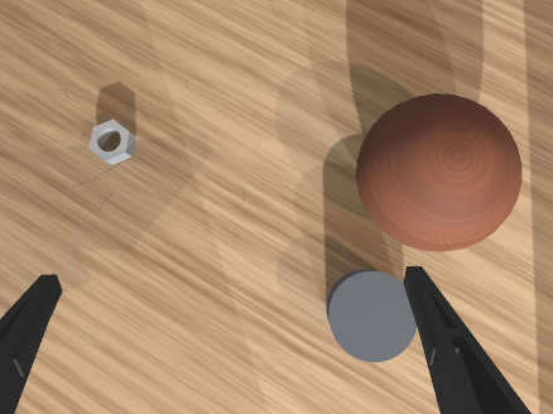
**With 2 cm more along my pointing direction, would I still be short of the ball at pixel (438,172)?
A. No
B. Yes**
B. Yes

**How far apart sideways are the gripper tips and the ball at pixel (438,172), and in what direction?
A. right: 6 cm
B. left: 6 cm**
A. right: 6 cm

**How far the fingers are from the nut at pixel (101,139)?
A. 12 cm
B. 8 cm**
A. 12 cm

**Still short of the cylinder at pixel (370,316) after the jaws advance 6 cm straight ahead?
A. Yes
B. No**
B. No

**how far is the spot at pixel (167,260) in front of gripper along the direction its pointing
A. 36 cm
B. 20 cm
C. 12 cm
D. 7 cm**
D. 7 cm

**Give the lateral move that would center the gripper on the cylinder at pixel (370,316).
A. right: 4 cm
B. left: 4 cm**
A. right: 4 cm

